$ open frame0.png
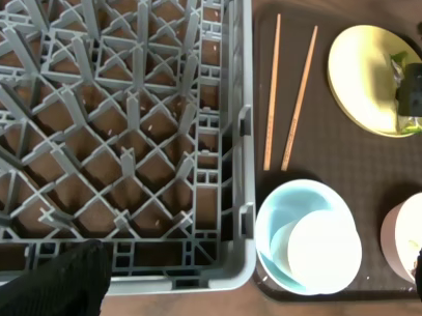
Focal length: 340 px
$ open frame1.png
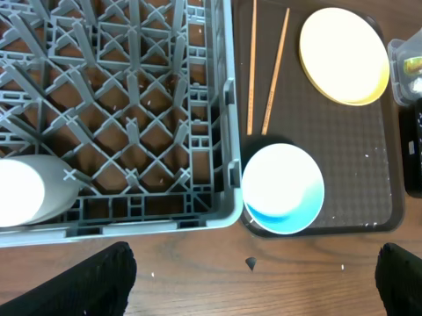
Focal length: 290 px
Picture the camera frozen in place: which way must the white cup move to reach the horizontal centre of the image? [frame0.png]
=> left
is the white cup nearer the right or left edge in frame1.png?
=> left
